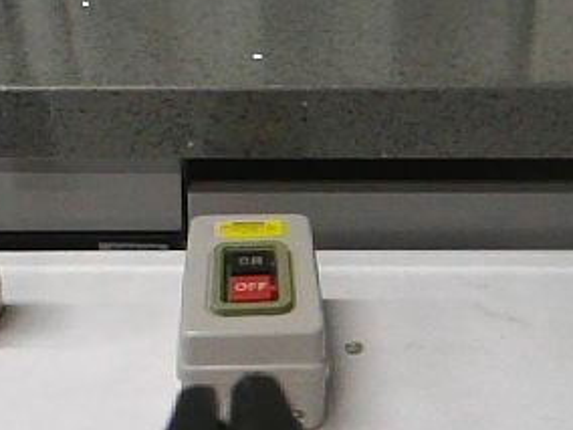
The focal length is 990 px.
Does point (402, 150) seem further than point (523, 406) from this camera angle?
Yes

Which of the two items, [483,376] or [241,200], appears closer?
[483,376]

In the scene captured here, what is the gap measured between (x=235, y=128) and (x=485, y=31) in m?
0.17

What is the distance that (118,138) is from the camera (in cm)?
49.9

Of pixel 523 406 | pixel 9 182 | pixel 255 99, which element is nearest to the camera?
pixel 523 406

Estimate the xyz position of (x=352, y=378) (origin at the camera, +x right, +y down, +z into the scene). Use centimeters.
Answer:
(2.8, 7.1, 43.5)

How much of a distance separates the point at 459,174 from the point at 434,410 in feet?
0.51

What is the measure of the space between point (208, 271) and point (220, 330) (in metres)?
0.04

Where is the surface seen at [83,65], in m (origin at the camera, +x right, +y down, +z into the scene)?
(-0.108, -0.079, 0.520)

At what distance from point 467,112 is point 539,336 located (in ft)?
0.37

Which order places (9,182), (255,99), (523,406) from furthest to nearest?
(9,182) > (255,99) > (523,406)

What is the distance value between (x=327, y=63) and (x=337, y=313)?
13.5 cm

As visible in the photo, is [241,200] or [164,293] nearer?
[164,293]

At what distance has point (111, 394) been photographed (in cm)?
42.3

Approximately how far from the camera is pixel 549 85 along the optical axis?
492 mm

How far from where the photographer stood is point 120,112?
1.614 ft

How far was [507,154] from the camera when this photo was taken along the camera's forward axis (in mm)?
506

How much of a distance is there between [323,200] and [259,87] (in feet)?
0.26

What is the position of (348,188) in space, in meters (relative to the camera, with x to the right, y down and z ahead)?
(0.032, -0.014, 0.529)

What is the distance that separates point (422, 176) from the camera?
0.53 meters

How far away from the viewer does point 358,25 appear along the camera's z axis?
1.933 ft

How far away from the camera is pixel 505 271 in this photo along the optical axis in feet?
1.71

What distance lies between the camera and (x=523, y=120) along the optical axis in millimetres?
497
